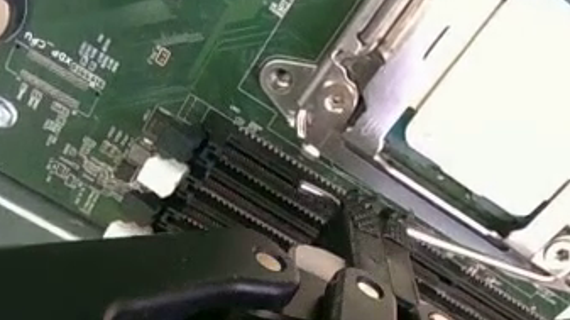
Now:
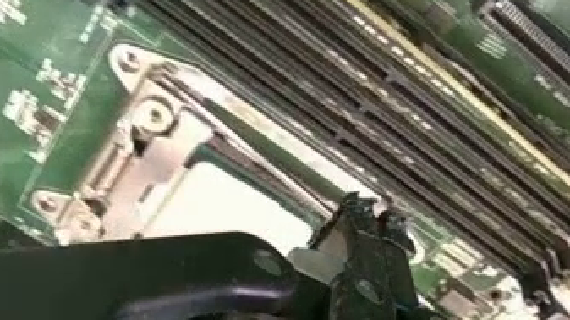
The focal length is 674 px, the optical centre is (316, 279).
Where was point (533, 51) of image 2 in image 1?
out of view
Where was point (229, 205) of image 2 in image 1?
[549, 50]
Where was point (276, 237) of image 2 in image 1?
out of view
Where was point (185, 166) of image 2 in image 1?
out of view
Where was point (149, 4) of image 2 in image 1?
out of view
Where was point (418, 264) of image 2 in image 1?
out of view
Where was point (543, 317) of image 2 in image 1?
out of view
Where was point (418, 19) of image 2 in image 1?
out of view
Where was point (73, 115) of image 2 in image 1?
out of view
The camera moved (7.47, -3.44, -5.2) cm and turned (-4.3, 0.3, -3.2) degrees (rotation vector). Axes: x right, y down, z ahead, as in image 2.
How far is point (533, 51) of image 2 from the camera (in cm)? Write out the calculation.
Match in image 1: out of view, so can't triangulate
Estimated depth ≈ 15.1 cm
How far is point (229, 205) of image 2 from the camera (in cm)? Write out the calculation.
Match in image 1: (549, 50)
Lens distortion: small
With the camera's turn undone = (549, 50) rotated by (4.3, -0.3, 3.2) degrees = (566, 6)
Parallax in x = 566 - 229 = 337 px
Pixels from centre = 566 - 316 = 250 px
Depth = (focal length * move right - pixels from centre * move ahead) / parallax = (674 * 7.47 - 250 * (-5.2)) / 337 = (5034.78 - (-1300)) / 337 = 6334.78 / 337 = 18.8 cm
